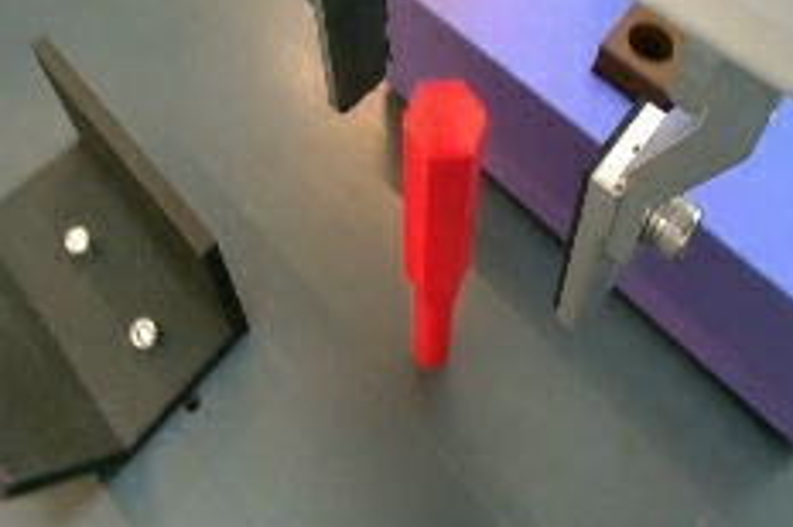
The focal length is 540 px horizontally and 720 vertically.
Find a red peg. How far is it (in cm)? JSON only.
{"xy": [446, 124], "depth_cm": 14.0}
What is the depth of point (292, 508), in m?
0.20
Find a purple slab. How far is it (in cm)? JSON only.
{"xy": [774, 296], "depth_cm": 18.0}
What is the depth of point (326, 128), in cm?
27.2
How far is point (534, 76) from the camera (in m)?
0.21
